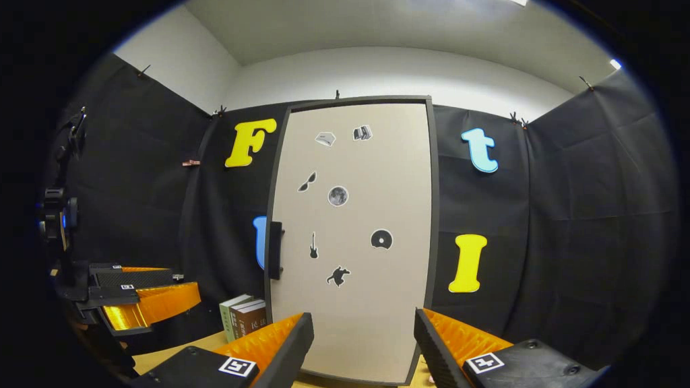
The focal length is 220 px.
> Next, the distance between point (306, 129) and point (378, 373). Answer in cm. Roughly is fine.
68
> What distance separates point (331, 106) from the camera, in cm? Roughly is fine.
51
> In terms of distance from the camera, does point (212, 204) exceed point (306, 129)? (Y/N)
Y
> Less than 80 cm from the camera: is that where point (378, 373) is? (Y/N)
Y
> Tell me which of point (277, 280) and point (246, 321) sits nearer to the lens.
point (277, 280)
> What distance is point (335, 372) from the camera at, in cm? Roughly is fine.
34
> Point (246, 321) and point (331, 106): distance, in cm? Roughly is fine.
73
